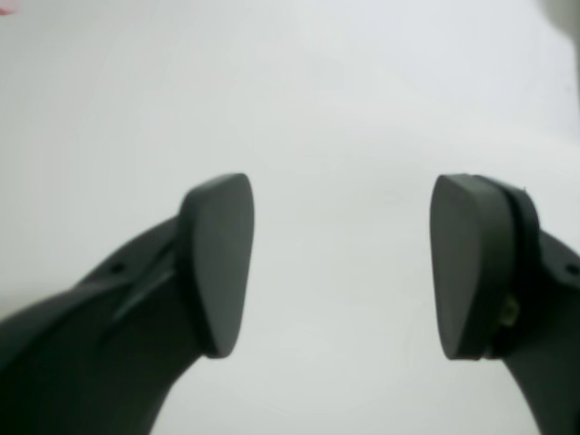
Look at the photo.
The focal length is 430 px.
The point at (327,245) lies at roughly 223 mm from the camera.
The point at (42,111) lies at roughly 232 mm from the camera.
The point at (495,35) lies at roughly 230 mm from the camera.
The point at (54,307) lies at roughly 72 mm from the camera.
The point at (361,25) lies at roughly 231 mm from the camera.
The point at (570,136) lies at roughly 225 mm from the camera.
